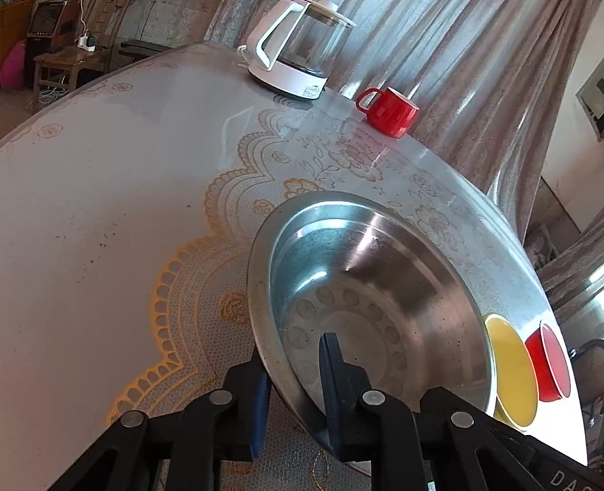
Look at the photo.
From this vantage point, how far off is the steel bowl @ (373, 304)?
It's 19.8 centimeters away.
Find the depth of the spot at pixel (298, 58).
The depth is 39.6 centimeters.
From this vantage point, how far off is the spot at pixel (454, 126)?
Roughly 146.7 centimeters from the viewpoint.
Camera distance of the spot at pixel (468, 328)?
Its depth is about 18.2 centimeters.
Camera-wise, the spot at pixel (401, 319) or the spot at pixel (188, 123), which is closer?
It's the spot at pixel (401, 319).
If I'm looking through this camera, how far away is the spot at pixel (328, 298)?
Maybe 18.4 centimeters.
